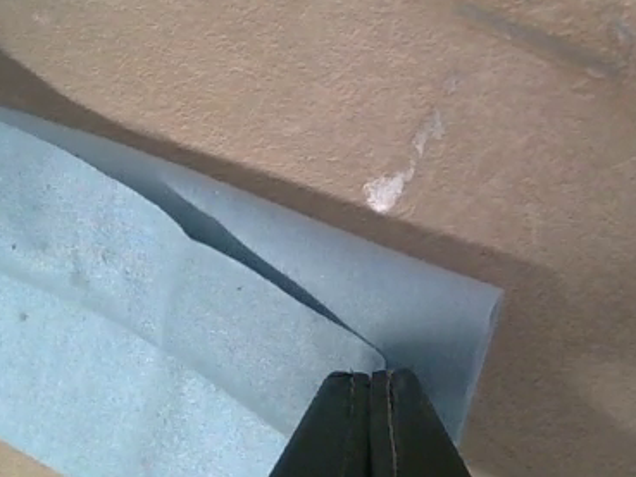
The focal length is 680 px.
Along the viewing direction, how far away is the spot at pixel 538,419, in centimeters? 10.4 cm
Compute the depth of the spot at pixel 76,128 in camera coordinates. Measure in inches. 5.1 in
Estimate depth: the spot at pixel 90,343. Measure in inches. 5.3 in
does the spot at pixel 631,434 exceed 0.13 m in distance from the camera No
